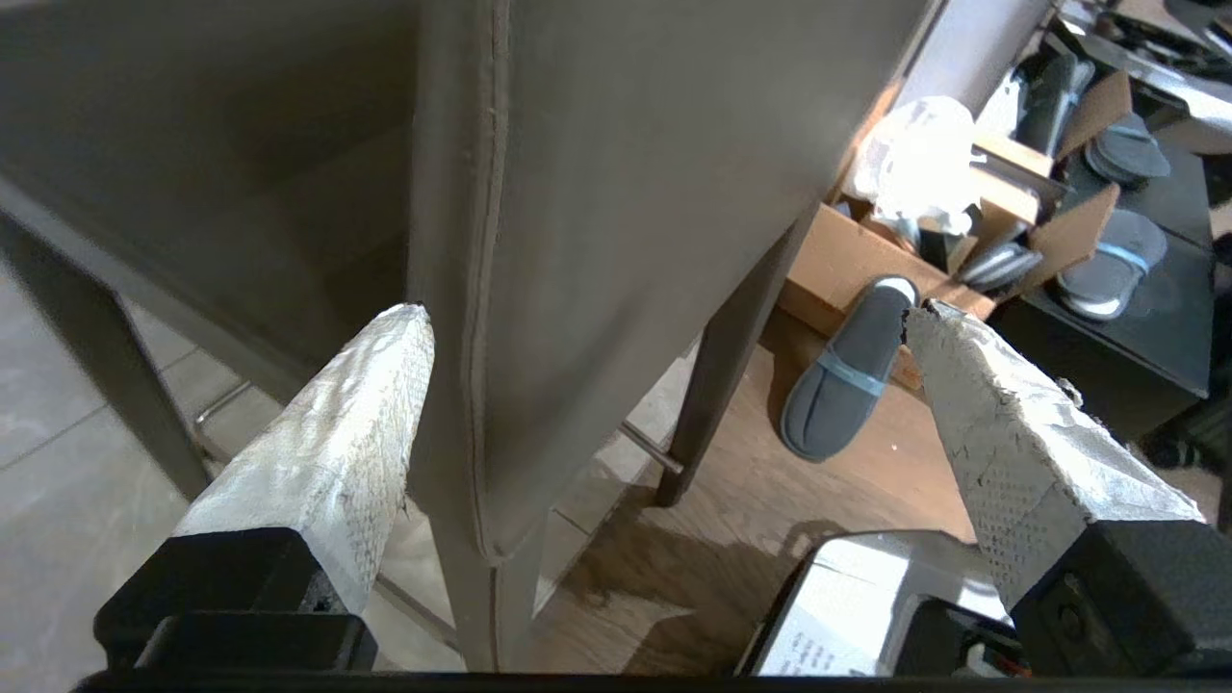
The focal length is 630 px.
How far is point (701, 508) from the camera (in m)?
0.875
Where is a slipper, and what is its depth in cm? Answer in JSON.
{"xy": [835, 393], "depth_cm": 90.3}
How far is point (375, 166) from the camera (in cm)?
32.3
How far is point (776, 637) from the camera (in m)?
0.534
